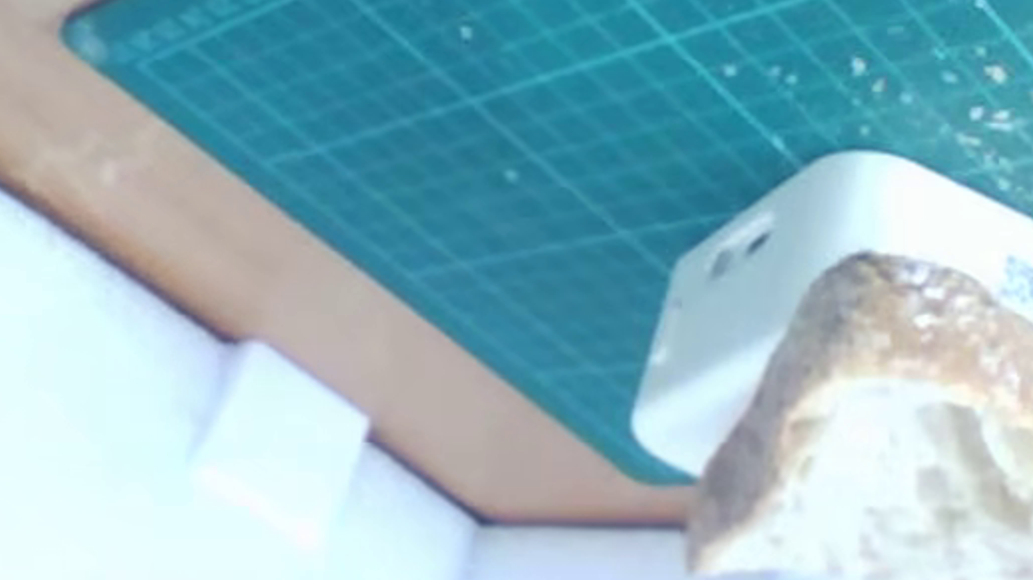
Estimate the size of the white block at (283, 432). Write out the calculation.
True span ≈ 6.5 cm
Endpoints: (240, 505), (314, 380)
Apparent span = √((314 − 240)² + (505 − 380)²) = 145 px
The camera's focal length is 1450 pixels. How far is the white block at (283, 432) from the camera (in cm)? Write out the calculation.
Depth = focal length × true span / apparent span = 1450 × 6.5 / 145 = 65.0 cm
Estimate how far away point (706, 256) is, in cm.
43.9
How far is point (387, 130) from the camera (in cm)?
46.2
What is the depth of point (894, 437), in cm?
33.1
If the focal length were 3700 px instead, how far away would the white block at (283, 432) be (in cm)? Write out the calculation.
Depth = focal length × true span / apparent span = 3700 × 6.5 / 145 = 165.9 cm
